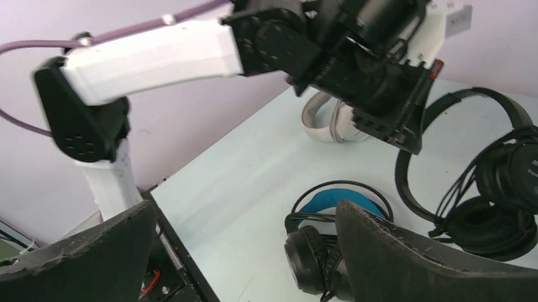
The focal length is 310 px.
How far do I need to slide sideways to line up with the slim all-black headphones @ (312,250)? Roughly is fine. Answer in a sentence.
Answer: I need to move sideways to line up with the slim all-black headphones @ (312,250), and the move is 0.10 meters right.
To center the gripper on the slim black headphones @ (487,224), go left or right? Answer in a sentence.
Answer: To line up with the slim black headphones @ (487,224), the gripper must shift right.
How much does the wrist need to advance for the fingertips to be even with the slim all-black headphones @ (312,250)? Roughly is fine. Answer in a sentence.
Answer: Measured along the approach axis, the fingertips are short of the slim all-black headphones @ (312,250) by 0.10 meters.
What's the forward offset of the slim black headphones @ (487,224) from the fingertips along the tool axis? Roughly is fine. Answer in a sentence.
Answer: Along the gripper's pointing direction, the slim black headphones @ (487,224) lies ahead of the fingertips by 0.07 meters.
